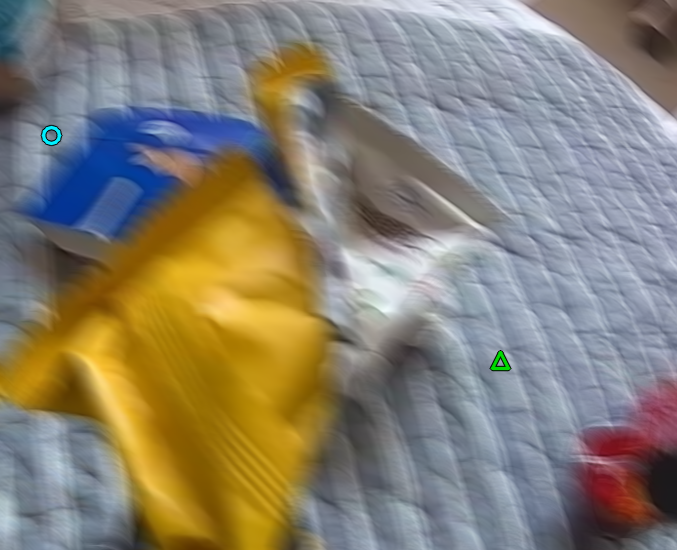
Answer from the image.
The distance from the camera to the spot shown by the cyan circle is 263 mm.
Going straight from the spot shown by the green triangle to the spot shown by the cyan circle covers 235 mm.
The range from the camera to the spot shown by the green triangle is 262 mm.
